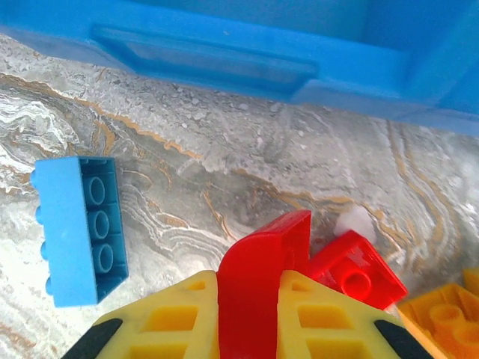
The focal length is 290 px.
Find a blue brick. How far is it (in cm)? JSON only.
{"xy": [78, 213], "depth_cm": 12.1}
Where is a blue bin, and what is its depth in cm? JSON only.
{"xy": [398, 60], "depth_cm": 9.0}
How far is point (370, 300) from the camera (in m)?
0.129
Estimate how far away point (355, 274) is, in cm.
12.8
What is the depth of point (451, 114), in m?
0.095
